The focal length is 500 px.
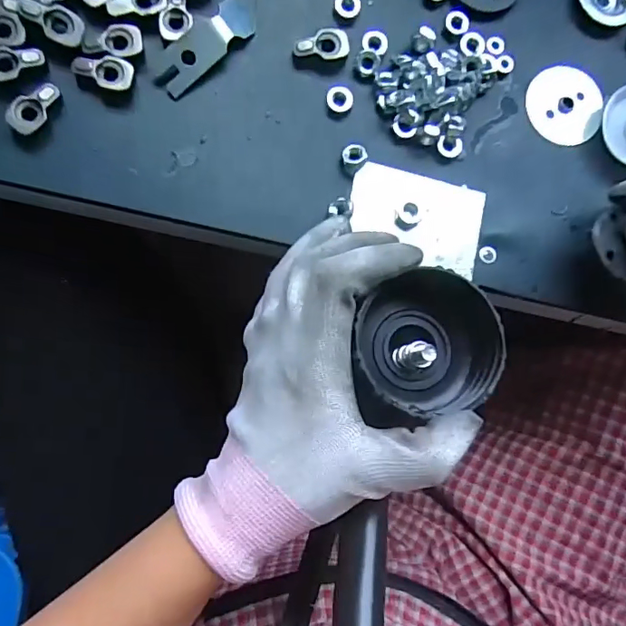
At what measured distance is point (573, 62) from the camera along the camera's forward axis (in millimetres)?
313

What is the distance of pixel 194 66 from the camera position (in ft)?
0.89

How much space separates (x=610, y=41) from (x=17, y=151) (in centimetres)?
34.1

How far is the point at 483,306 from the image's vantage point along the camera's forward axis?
0.729 ft

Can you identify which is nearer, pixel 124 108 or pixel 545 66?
pixel 124 108

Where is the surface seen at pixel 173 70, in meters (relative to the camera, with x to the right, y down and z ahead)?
(-0.072, -0.124, 0.268)

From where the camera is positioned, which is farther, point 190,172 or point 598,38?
point 598,38

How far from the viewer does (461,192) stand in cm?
28.9

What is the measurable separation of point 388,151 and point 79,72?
0.542 feet

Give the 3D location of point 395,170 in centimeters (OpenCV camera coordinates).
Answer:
(4.5, -7.7, 28.5)

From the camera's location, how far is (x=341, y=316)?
0.20 m

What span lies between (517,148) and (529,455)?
210 mm

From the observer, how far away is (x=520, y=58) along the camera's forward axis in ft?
1.01

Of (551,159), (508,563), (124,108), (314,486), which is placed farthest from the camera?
(508,563)

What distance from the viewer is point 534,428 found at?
376mm

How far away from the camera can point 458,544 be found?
1.204 ft

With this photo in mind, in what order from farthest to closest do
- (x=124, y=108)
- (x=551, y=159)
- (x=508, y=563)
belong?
(x=508, y=563) > (x=551, y=159) > (x=124, y=108)

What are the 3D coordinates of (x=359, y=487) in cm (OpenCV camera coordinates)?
(1.9, 7.3, 20.5)

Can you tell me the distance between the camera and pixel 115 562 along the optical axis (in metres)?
0.24

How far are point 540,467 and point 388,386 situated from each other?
0.20m

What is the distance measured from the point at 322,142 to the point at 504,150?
10.5 centimetres

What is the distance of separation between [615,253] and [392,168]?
123 millimetres

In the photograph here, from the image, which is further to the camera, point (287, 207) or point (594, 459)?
point (594, 459)
